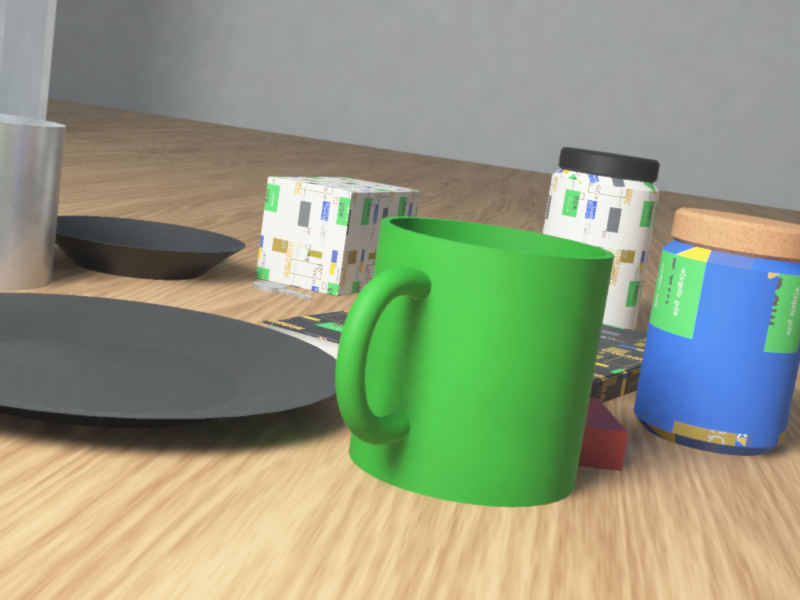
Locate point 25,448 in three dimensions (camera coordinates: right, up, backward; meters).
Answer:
(-0.130, -0.051, -0.408)

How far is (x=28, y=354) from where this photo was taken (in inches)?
20.42

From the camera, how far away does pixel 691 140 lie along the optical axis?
10.887ft

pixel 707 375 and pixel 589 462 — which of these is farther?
pixel 707 375

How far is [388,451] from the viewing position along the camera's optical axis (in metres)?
0.43

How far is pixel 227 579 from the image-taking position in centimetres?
32.5

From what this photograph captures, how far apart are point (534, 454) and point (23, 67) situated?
1.80 meters

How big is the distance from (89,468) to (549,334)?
0.537ft

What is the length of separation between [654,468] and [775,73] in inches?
118.03

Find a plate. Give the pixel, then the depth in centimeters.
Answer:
(142,237), 85.7 centimeters

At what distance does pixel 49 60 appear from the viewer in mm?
1946

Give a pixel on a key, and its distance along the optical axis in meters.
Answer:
(278, 288), 0.789 meters

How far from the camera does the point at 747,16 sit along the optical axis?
10.662 ft

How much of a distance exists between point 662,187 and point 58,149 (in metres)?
2.84

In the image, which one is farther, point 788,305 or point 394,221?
point 788,305

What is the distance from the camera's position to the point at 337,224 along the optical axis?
801 mm

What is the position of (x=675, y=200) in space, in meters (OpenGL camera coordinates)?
(0.672, 0.243, -2.875)

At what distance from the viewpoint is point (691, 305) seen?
20.85 inches

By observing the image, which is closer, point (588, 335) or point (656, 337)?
point (588, 335)
